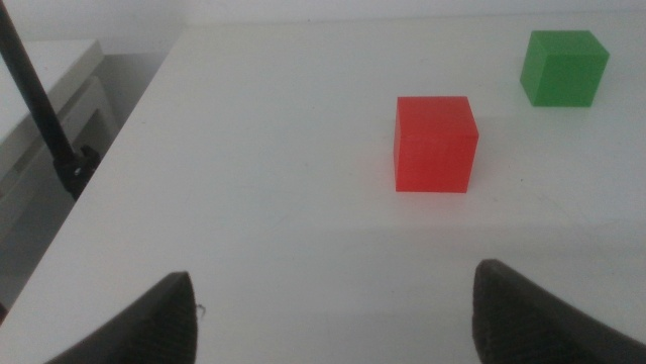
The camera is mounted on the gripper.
How far left or right of the fingertips is the green cube at <564, 67>, in centimetres? The left-right offset of the green cube at <564, 67> with respect to the end effector is 19.5 cm right.
On which side, left or right, of the fingers is the black pole at <40, 112>? Compared with the jaws, the black pole at <40, 112> is off to the left.
Looking at the wrist camera feed, what's the up/down separation between the green cube at <564, 67> and the gripper's pointing line, in centimetres? In the tool frame, the up-or-down offset from the tool line to the green cube at <564, 67> is 1.9 cm up.
What distance is the red cube at <434, 143> from the robot's fingertips, in centimetres? Straight-line range from the fingertips to the red cube at <434, 143>: 19.4 cm.
how much further forward from the gripper tips to the green cube at <564, 67>
In centimetres, please. Projected onto the approach axis, the distance from the fingertips to the green cube at <564, 67> comes to 28.4 cm.
How far ahead of the fingertips is the black pole at <40, 112>, measured along the gripper's pointing direction, in centimetres? The axial distance from the jaws to the black pole at <40, 112> is 32.6 cm.
